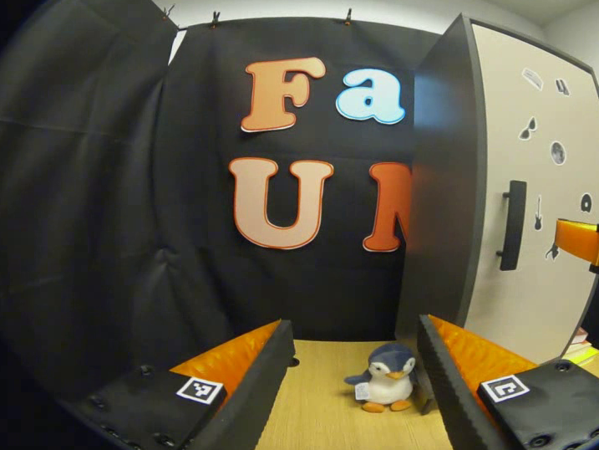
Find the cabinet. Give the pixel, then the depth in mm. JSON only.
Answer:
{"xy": [444, 182], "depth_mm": 427}

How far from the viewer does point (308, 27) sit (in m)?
0.761

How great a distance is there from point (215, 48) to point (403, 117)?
0.791 meters

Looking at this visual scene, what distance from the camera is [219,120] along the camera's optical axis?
2.697 ft

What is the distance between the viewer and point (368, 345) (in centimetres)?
80.1

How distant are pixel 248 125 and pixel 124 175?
0.447 metres

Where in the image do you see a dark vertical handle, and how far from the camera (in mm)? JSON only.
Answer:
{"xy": [511, 225], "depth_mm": 275}

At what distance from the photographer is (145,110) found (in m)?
0.734

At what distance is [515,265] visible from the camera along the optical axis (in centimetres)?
28.0

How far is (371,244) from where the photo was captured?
0.778m

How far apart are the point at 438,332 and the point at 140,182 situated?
0.886 meters

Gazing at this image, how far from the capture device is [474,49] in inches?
10.69

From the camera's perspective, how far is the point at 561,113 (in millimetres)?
256

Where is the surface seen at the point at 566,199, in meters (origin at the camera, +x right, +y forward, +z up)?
(0.448, 0.281, 0.037)

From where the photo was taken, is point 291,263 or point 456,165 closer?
point 456,165

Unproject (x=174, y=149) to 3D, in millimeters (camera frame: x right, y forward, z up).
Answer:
(-434, 798, 270)

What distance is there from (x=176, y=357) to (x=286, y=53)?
129.1cm

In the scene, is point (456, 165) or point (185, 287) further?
point (185, 287)

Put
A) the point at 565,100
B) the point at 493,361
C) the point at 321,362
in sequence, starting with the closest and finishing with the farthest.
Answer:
the point at 493,361
the point at 565,100
the point at 321,362

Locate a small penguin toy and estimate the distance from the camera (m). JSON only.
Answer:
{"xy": [386, 390], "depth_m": 0.465}
